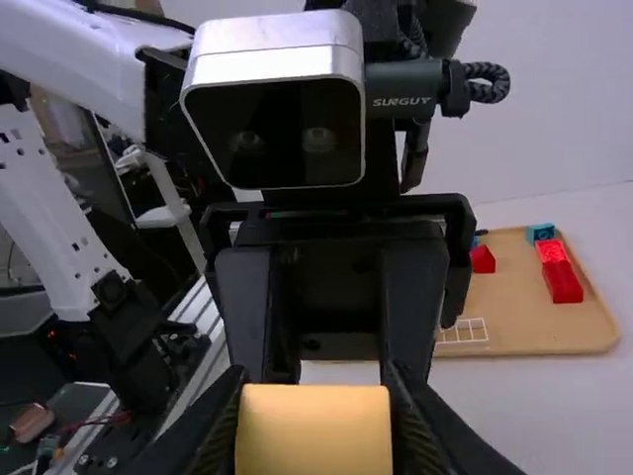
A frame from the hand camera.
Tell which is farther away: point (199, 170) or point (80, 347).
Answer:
point (80, 347)
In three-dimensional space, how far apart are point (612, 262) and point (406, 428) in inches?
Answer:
22.9 inches
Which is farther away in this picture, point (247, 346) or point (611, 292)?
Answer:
point (611, 292)
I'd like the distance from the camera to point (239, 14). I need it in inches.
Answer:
25.3 inches
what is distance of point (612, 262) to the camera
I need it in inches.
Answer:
20.4 inches
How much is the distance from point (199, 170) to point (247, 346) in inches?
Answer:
5.1 inches
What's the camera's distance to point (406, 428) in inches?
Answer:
3.0 inches
